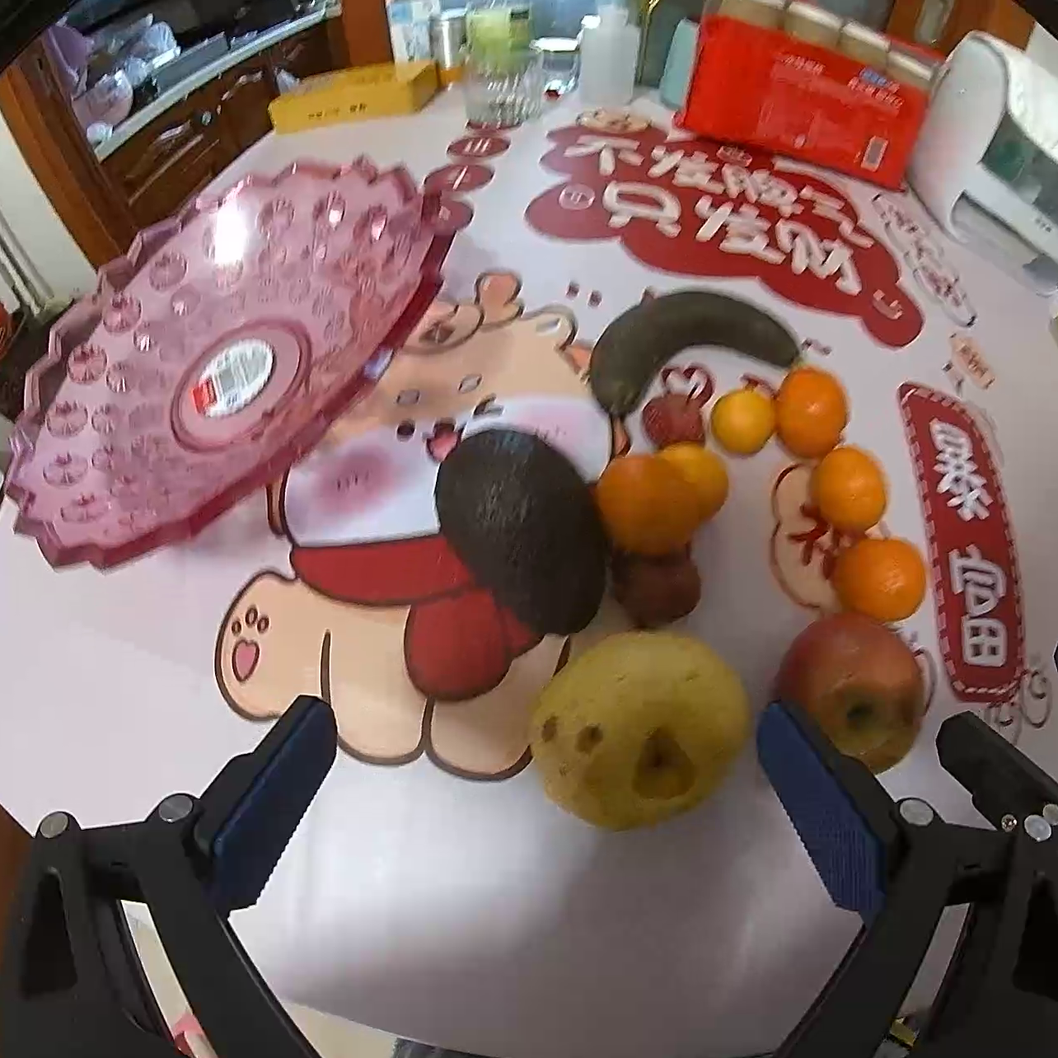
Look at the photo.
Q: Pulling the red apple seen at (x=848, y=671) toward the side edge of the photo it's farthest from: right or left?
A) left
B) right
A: A
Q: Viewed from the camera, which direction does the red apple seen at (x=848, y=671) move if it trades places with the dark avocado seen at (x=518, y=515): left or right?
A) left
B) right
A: A
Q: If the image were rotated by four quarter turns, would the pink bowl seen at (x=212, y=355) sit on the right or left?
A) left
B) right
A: A
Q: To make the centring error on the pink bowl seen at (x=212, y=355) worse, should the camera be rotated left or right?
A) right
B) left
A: A
